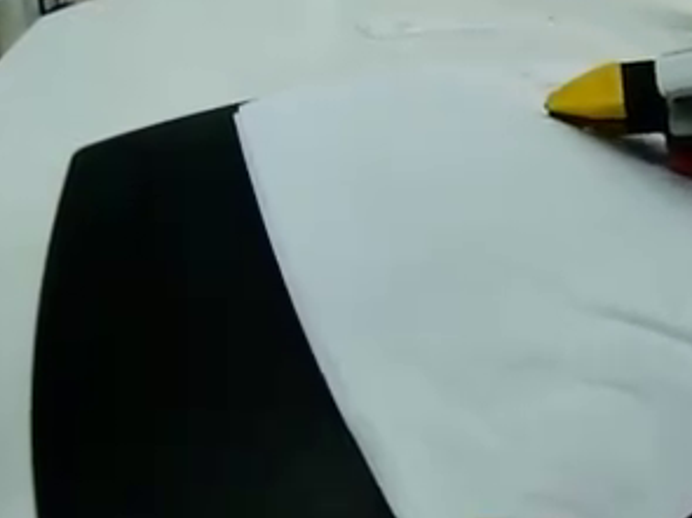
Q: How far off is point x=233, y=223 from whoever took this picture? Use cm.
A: Approx. 21.6cm.
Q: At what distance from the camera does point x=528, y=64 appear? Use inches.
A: Approx. 13.5in.
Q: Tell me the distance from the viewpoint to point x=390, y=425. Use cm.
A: Approx. 13.8cm.
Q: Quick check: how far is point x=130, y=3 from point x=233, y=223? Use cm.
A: Approx. 64.9cm.
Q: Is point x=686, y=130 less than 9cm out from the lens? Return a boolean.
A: False
